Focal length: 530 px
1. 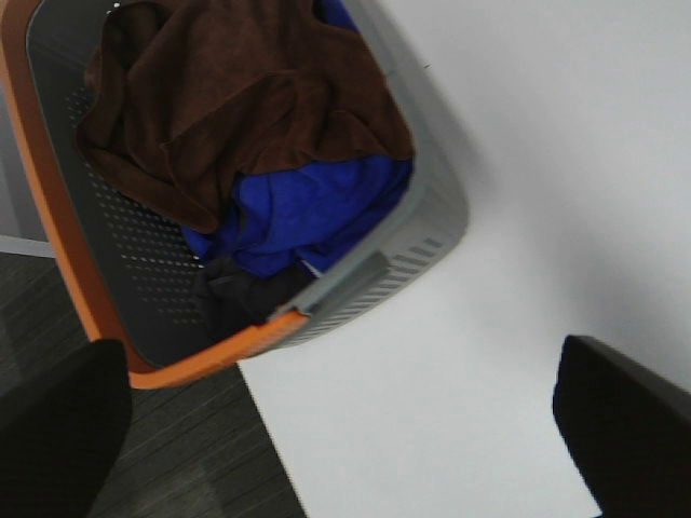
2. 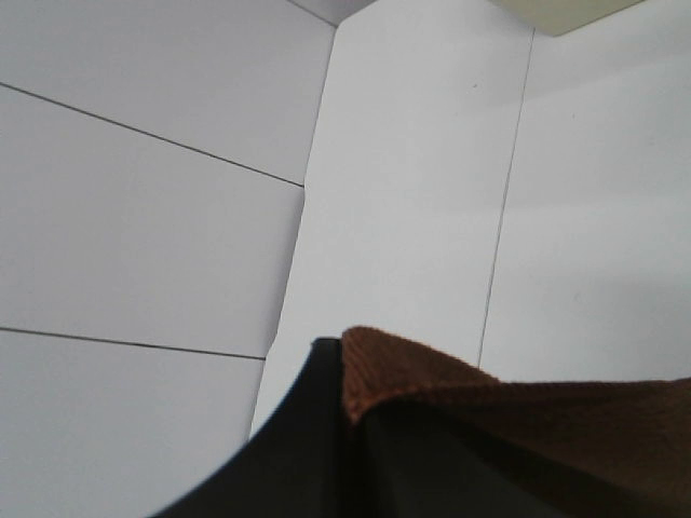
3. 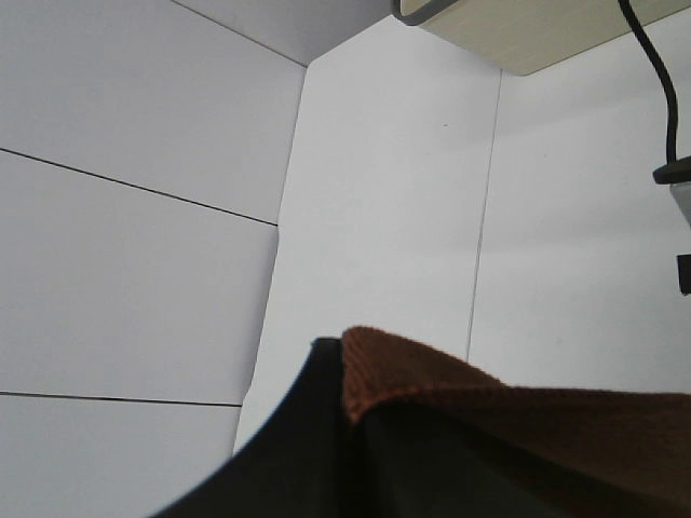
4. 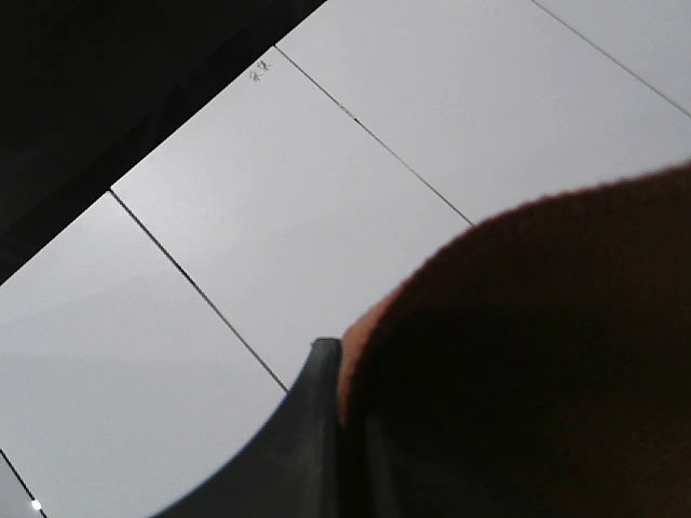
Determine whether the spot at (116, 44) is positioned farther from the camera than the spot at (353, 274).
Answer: Yes
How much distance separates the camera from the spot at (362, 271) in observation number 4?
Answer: The camera is 82.7 cm from the spot at (362, 271) in observation number 4.
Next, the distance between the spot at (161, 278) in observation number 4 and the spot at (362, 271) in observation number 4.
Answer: Around 31.9 cm.
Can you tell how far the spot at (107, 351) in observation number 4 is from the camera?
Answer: Around 81.9 cm.
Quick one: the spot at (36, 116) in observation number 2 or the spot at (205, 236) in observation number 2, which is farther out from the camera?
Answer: The spot at (205, 236) in observation number 2 is further away.
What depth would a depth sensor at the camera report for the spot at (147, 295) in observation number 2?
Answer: Approximately 102.4 cm.
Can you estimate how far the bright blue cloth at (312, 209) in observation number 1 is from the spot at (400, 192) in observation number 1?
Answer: I get 7.2 cm.
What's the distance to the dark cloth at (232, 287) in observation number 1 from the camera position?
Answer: Roughly 45.8 cm.
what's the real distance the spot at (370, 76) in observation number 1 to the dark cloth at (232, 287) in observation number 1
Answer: About 21.1 cm.
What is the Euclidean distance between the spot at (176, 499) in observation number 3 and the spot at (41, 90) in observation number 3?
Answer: About 78.4 cm, straight-line.
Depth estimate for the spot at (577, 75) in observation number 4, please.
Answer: It's about 90.6 cm away.
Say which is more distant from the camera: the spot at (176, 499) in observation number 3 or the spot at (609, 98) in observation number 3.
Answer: The farther one is the spot at (176, 499) in observation number 3.
